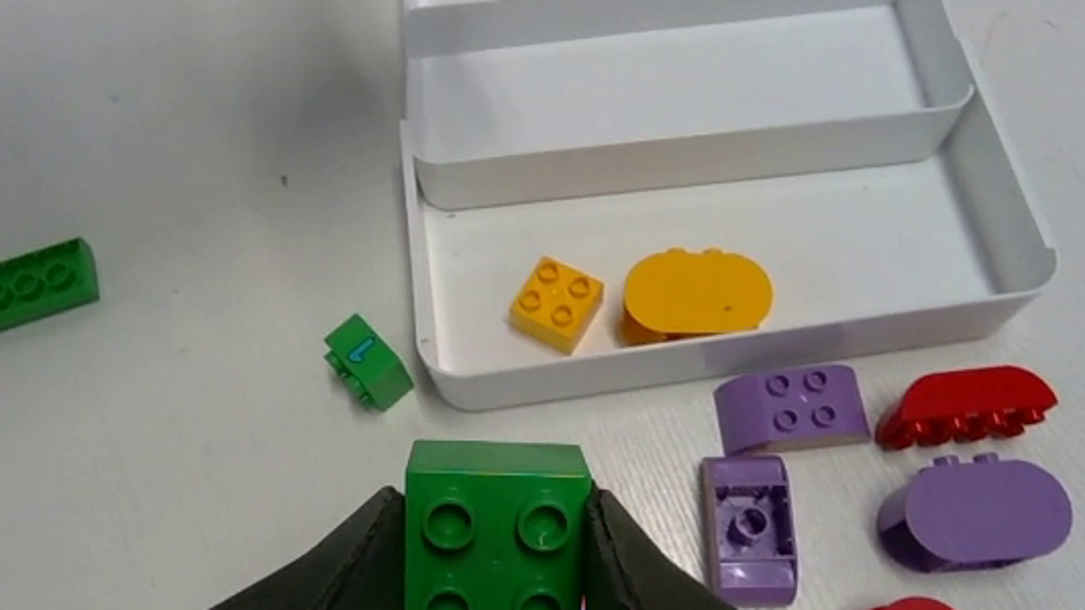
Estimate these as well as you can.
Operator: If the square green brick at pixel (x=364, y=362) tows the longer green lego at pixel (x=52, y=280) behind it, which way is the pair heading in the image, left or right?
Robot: right
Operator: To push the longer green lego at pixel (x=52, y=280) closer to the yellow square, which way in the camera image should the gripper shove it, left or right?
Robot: right
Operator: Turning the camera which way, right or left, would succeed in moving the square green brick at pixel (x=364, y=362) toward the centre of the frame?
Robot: left
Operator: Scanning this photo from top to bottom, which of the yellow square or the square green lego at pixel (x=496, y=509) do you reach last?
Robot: the square green lego
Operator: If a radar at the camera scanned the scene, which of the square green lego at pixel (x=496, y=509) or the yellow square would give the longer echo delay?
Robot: the yellow square
